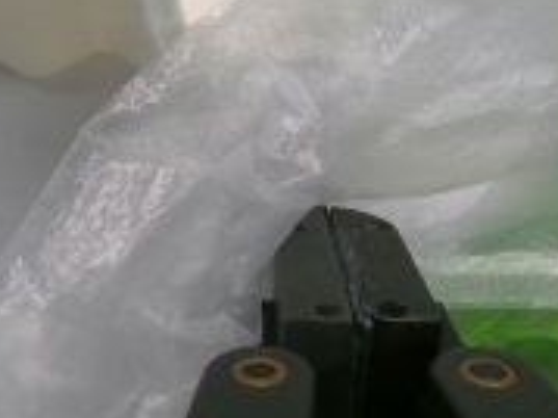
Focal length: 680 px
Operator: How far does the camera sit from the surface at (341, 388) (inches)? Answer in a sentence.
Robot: The estimated depth of the surface at (341, 388) from the camera is 3.1 in.
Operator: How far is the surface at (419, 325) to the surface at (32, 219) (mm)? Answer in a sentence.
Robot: The Euclidean distance from the surface at (419, 325) to the surface at (32, 219) measures 62 mm.
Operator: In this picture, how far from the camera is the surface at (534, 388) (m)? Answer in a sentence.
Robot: The surface at (534, 388) has a depth from the camera of 0.073 m.
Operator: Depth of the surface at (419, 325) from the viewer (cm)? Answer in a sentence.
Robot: Relative to the camera, the surface at (419, 325) sits at a depth of 8.0 cm.
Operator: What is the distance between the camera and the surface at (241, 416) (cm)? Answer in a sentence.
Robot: Looking through the camera, the surface at (241, 416) is about 6.6 cm away.
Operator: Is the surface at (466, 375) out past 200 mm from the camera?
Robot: Nope
